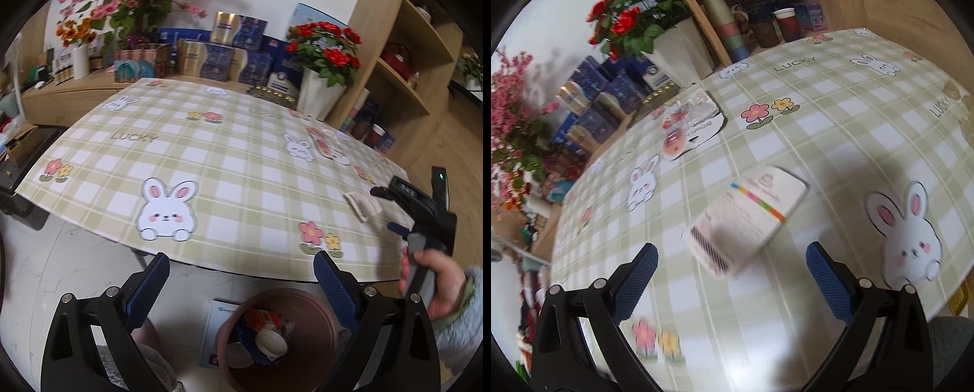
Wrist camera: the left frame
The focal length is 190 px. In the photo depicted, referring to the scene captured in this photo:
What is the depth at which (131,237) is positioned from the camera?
0.179 metres

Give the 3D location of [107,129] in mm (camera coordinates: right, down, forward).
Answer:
(-262, -139, 275)

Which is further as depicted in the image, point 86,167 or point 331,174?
point 331,174

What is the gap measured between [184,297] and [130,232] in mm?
495

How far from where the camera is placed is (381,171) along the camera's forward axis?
0.506 m

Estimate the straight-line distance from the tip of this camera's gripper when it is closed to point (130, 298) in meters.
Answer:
0.083

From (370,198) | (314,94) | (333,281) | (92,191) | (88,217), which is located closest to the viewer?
(333,281)

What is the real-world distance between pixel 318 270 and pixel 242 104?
0.492 meters

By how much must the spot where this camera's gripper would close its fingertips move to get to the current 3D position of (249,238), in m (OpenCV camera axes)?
(0.012, 0.011, 0.091)

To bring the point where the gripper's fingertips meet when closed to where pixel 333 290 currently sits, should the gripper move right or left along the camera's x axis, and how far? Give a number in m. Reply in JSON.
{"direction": "right", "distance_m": 0.049}

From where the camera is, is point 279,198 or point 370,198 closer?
point 279,198

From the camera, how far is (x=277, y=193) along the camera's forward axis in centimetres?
28.2

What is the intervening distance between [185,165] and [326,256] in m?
0.233

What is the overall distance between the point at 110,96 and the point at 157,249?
74.8 cm

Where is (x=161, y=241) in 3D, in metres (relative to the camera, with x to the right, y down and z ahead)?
(-0.087, 0.045, 0.187)

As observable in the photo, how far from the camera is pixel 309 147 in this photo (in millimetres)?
417

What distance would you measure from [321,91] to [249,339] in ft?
2.609

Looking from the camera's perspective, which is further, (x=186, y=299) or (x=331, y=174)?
(x=186, y=299)

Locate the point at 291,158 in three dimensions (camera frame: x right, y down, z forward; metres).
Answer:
(0.103, -0.085, 0.358)

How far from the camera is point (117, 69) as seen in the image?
47.0 cm

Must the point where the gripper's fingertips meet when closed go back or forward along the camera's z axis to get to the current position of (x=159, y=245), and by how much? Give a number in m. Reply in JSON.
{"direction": "forward", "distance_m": 0.053}

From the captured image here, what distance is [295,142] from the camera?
0.409m

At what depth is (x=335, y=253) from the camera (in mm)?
239

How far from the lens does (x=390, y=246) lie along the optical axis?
28.2cm

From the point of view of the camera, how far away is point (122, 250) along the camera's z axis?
1.956 ft

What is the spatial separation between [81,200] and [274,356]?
19.07 inches

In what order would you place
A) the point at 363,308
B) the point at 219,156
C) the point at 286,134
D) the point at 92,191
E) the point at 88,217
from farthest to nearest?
the point at 286,134
the point at 219,156
the point at 92,191
the point at 88,217
the point at 363,308
